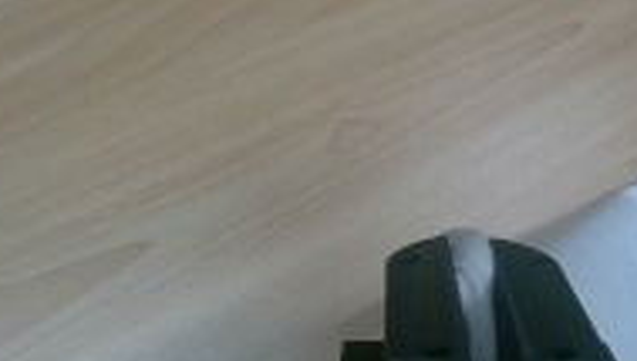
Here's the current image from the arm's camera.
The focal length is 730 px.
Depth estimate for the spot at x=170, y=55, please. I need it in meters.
About 0.258 meters from the camera.
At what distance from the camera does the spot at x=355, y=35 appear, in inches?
Estimated at 10.5 inches.
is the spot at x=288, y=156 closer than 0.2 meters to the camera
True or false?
false
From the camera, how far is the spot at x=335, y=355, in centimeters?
It's about 20.3 centimeters away.
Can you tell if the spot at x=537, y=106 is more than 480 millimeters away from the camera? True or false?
false
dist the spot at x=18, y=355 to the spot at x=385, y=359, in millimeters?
roughly 156 millimeters
